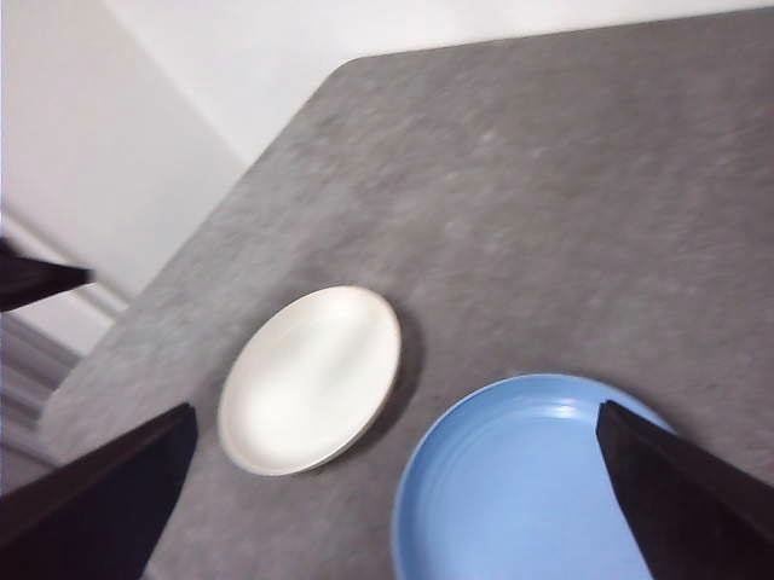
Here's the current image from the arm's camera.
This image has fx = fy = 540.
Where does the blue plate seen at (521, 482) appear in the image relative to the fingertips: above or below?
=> below
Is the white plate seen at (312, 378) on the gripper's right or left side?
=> left
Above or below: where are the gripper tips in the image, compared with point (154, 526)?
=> above
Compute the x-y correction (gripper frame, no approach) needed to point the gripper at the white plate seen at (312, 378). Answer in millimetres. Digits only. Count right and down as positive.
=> [-83, 207]
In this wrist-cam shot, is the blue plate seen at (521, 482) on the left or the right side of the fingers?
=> right
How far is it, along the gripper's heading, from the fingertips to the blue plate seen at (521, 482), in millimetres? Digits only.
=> 200
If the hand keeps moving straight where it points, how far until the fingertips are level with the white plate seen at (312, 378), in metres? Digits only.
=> 0.366
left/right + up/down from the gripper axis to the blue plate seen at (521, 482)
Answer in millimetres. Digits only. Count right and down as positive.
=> [86, 190]
